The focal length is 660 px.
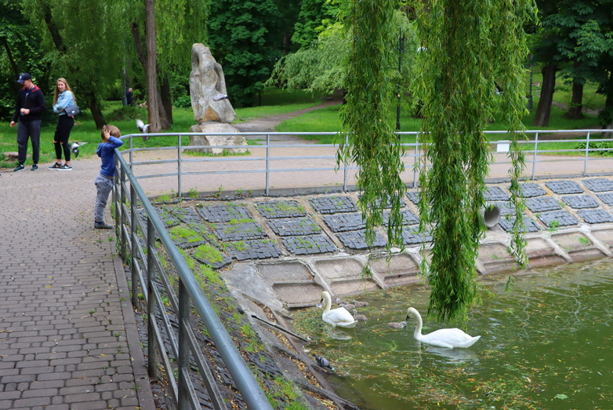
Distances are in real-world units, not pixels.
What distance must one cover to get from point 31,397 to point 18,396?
4.0 inches

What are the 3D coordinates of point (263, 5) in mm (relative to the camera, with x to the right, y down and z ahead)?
(-3265, -15248, 50631)

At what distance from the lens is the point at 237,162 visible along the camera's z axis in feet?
59.2

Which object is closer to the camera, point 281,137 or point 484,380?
point 484,380

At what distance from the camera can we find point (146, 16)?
21.9m

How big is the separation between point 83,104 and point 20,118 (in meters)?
22.0

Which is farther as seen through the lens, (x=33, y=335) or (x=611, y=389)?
(x=611, y=389)

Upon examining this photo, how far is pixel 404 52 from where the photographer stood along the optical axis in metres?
26.5

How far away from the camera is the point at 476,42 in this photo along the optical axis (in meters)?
6.80

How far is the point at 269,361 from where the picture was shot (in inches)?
301

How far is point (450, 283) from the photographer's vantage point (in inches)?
304

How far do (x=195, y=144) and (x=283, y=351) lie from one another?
40.8 feet

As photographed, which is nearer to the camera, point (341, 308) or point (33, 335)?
point (33, 335)

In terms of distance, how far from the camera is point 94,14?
26.8 m

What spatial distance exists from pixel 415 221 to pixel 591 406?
7.18 m

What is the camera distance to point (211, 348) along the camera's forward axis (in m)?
6.52

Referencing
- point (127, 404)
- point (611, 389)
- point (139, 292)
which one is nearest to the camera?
point (127, 404)

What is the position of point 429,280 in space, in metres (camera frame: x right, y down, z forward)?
(1.48, 0.91, 7.94)

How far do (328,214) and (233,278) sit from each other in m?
3.60

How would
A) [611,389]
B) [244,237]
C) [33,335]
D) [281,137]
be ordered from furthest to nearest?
[281,137], [244,237], [611,389], [33,335]

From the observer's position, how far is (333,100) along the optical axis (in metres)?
51.3

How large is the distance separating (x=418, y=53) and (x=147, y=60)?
1700 cm

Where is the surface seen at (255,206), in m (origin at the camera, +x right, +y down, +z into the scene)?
(-1.04, 0.02, 13.67)
